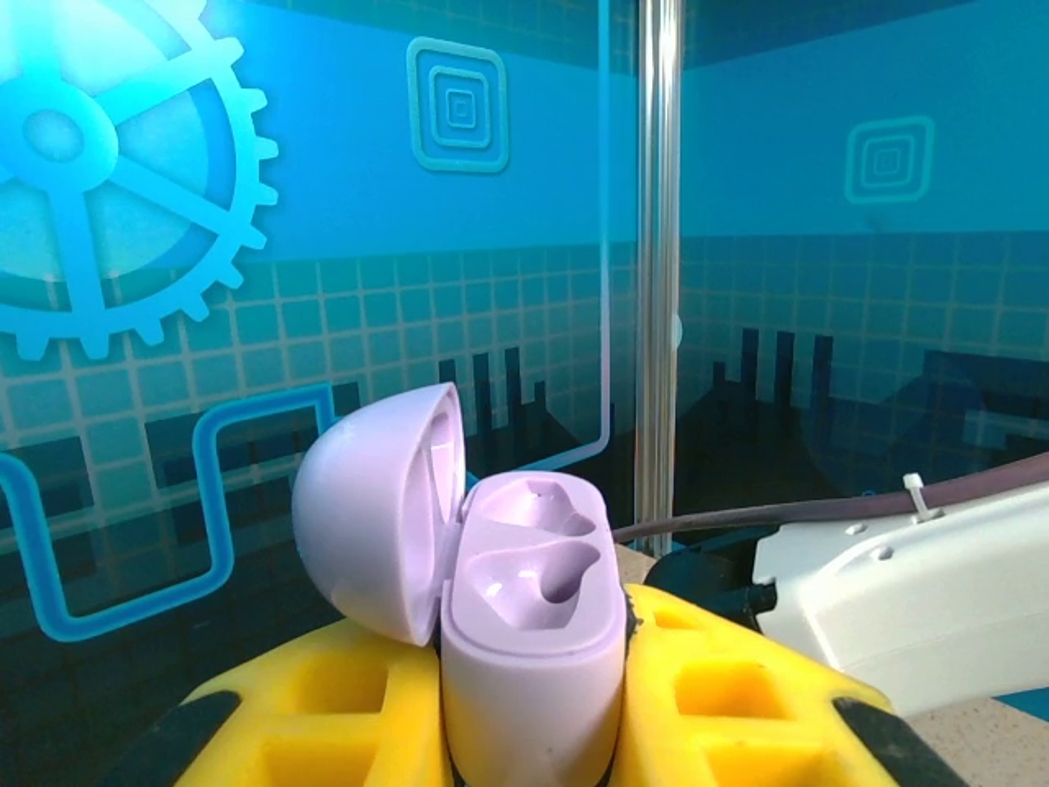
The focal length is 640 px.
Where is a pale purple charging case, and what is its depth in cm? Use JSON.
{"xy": [528, 648], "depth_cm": 6.0}
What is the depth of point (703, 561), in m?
0.251
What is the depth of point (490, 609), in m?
0.066
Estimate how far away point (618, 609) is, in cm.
6.6
